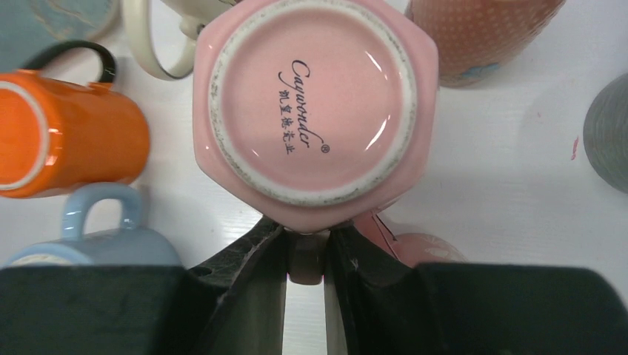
<question>checking depth order, the pink mug at (314, 103) or the surface at (521, 25) nearer the camera?</question>
<answer>The pink mug at (314, 103).</answer>
<question>Which of the surface at (338, 277) and the surface at (601, 324) is at the front, depth-wise?</question>
<answer>The surface at (601, 324).</answer>
<question>From where this photo was taken, how far away is the surface at (161, 183)?</question>
<answer>0.279 meters.</answer>
<question>Give an estimate of the distance between the pink mug at (314, 103) and the surface at (347, 249).</question>
<answer>0.045 meters.</answer>
